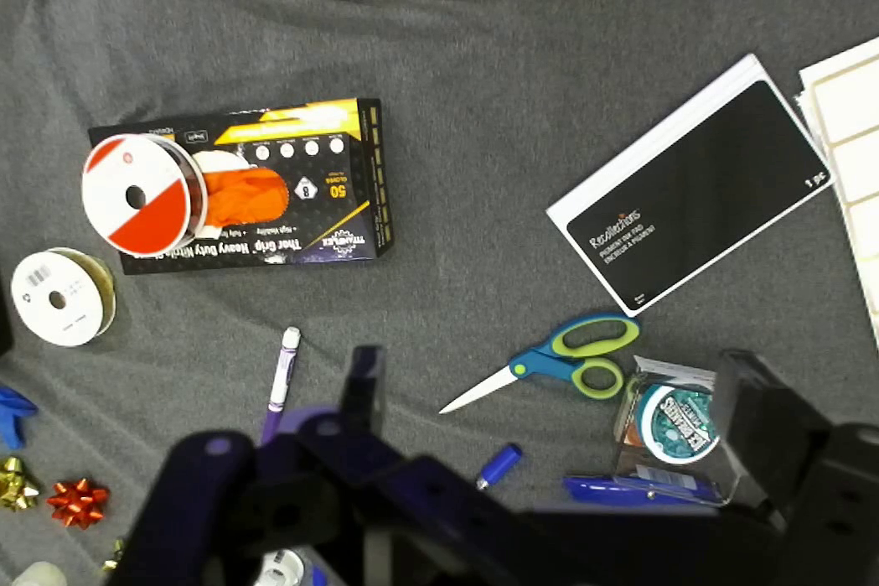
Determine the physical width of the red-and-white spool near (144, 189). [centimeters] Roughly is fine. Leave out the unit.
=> 10
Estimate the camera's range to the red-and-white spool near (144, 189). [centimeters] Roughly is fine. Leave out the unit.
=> 51
